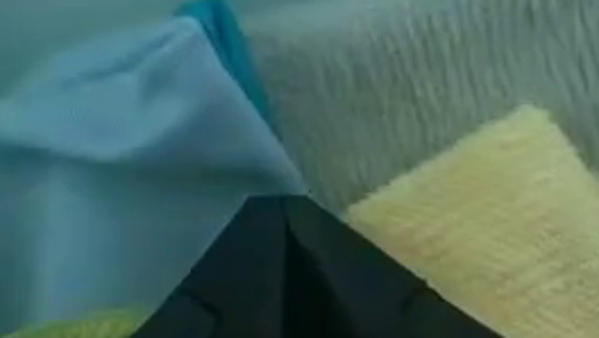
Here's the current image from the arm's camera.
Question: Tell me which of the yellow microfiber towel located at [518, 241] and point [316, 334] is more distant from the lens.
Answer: yellow microfiber towel located at [518, 241]

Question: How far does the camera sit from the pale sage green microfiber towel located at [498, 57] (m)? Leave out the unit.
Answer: 0.14

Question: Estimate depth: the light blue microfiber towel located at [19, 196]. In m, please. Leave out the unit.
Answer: 0.13

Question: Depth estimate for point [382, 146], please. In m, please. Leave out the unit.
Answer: 0.13

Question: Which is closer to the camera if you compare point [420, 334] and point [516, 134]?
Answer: point [420, 334]

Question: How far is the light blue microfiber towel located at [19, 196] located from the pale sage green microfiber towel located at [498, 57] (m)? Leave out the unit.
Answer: 0.09

